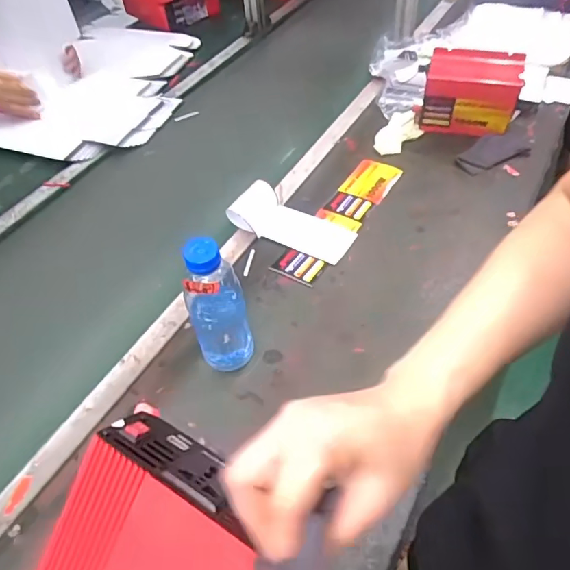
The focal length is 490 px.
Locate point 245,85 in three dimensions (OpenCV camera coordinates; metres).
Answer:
(-0.099, -0.504, 1.234)

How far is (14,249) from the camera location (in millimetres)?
843

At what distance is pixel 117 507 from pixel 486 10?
4.821 feet

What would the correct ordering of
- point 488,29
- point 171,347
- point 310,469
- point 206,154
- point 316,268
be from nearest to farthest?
1. point 310,469
2. point 171,347
3. point 316,268
4. point 206,154
5. point 488,29

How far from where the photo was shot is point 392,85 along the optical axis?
1050 millimetres

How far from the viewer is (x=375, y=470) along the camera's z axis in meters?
0.253

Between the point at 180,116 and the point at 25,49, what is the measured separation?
21.22 inches

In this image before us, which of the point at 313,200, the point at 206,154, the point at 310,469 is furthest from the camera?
the point at 206,154

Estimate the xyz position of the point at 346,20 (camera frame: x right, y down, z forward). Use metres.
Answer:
(0.195, -0.839, 1.553)

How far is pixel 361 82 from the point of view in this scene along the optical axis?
4.828 ft

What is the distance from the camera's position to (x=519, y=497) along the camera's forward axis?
10.30 inches

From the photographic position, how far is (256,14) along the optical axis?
49.95 inches

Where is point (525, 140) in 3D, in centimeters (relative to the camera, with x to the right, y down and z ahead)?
(46.6, -28.1, 95.0)

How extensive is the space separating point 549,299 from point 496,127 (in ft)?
2.381

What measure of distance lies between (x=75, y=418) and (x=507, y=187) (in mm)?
803

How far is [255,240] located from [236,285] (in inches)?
8.60

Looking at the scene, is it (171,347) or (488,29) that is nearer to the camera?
(171,347)

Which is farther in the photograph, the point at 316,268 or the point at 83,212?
the point at 83,212

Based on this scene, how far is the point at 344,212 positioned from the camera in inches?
34.10

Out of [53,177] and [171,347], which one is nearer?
[171,347]

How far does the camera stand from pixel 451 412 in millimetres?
285

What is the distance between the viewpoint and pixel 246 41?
4.246 ft

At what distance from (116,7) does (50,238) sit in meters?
2.023
